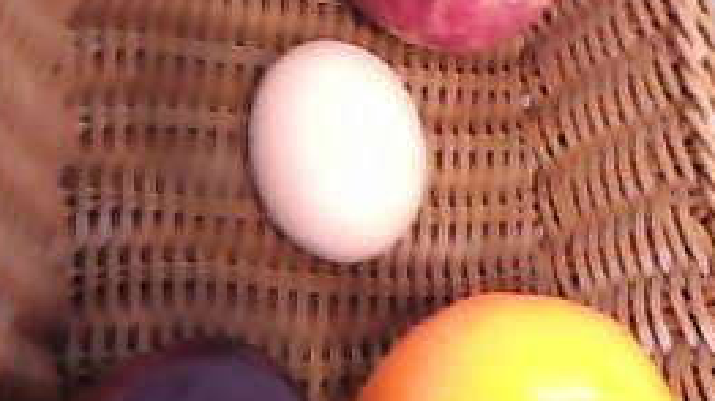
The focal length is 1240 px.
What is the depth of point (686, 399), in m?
0.310
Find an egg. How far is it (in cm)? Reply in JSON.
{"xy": [337, 143], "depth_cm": 29.5}
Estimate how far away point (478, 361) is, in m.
0.266
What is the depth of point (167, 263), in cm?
30.9
